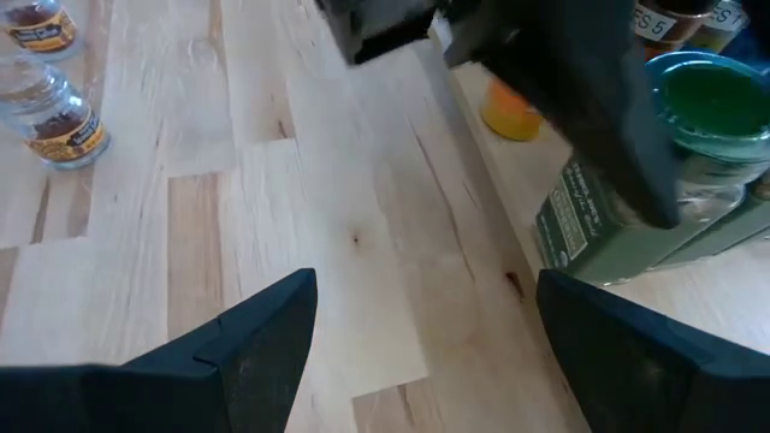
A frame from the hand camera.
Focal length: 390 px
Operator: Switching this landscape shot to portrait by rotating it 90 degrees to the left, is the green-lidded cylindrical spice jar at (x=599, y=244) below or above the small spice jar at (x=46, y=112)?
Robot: Above.
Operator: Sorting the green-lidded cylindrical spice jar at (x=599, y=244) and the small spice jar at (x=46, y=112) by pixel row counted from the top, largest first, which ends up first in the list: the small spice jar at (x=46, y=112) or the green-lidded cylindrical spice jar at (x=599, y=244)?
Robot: The green-lidded cylindrical spice jar.
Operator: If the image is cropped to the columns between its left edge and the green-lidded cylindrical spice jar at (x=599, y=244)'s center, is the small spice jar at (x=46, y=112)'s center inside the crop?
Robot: Yes.
